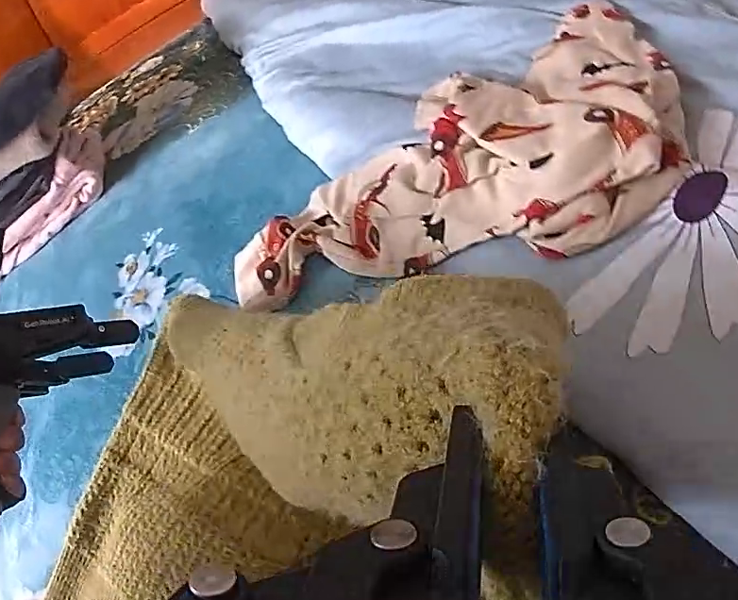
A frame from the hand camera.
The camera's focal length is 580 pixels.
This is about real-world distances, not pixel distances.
Q1. Judging from the image, how far is pixel (x=336, y=197) from pixel (x=319, y=237)?
A1. Around 1.6 in.

Q2. How far away from the viewer does pixel (x=137, y=267) sit?
A2. About 25.7 in.

Q3. How much farther from the viewer is pixel (x=685, y=61) than pixel (x=713, y=315)?
A3. Something like 5.6 in.

Q4. closer one? pixel (x=319, y=237) / pixel (x=125, y=104)
A4. The nearer one is pixel (x=319, y=237).

